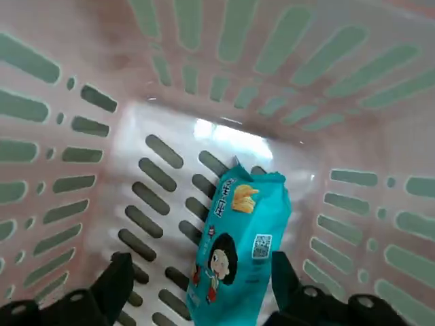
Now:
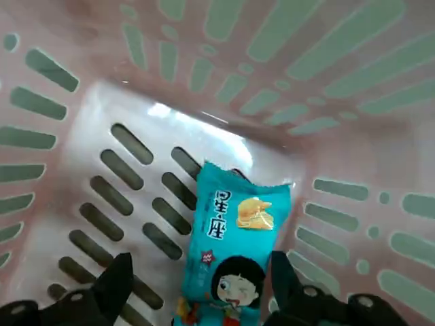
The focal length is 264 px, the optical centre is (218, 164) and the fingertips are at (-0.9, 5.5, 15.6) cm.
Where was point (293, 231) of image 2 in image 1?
[315, 219]
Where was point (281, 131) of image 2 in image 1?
[297, 129]
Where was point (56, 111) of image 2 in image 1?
[101, 130]
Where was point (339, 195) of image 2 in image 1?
[353, 183]
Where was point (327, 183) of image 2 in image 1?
[342, 172]
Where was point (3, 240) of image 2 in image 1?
[69, 239]
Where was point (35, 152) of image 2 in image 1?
[88, 165]
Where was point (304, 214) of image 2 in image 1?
[324, 203]
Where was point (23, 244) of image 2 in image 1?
[83, 240]
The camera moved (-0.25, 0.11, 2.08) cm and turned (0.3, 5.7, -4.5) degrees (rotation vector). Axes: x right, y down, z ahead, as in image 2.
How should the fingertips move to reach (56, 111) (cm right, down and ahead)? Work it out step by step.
Same point in image 1: (101, 130)
Lens distortion: small, but the point shifts too little to triangulate reliably
Depth ≈ 14.0 cm
Right of the camera = (x - centre x) × depth / focal length = (56 - 218) × 14.0 / 264 = -8.6 cm
Down from the camera = (y - centre y) × depth / focal length = (111 - 164) × 14.0 / 264 = -2.8 cm
From the fingertips = (right, down, depth) - fingertips = (-8.6, -2.8, 14.0) - (-0.9, 5.5, 15.6) = (-7.7, -8.3, -1.6) cm
If I closed now, would that point be between the fingertips? no
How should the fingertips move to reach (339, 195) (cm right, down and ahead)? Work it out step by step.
Same point in image 1: (353, 183)
Lens distortion: small
With the camera's turn undone = (353, 183) rotated by (-0.3, -5.7, 4.5) degrees = (320, 193)
Shift in x = 320 - 339 = -19 px
Pixels from centre = 320 - 218 = 102 px
Depth = (focal length × move right - pixels from centre × move ahead) / shift = (264 × (-0.25) - 102 × 2.08) / (-19) = (-66 - 212.16) / (-19) = -278.16 / (-19) = 14.6 cm
Right of the camera = (x - centre x) × depth / focal length = (339 - 218) × 14.6 / 264 = 6.7 cm
Down from the camera = (y - centre y) × depth / focal length = (195 - 164) × 14.6 / 264 = 1.7 cm
From the fingertips = (right, down, depth) - fingertips = (6.7, 1.7, 14.6) - (-0.9, 5.5, 15.6) = (7.6, -3.8, -1.0) cm
If I closed now, would that point be between the fingertips? no
